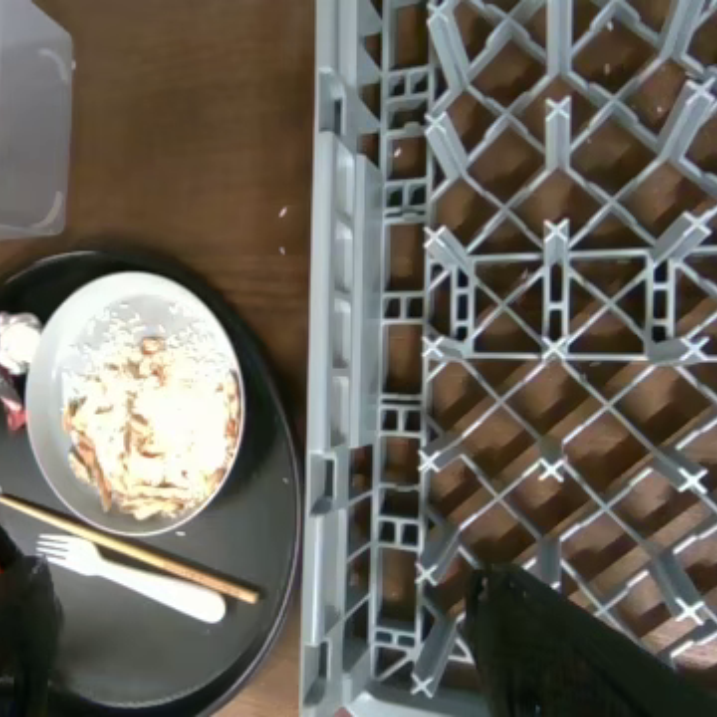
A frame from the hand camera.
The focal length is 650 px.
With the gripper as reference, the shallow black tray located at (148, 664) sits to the left.
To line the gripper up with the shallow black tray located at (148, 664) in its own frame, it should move 8.7 centimeters to the left and 32.8 centimeters down.
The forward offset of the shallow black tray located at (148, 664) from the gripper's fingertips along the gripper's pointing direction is 26.3 centimeters.
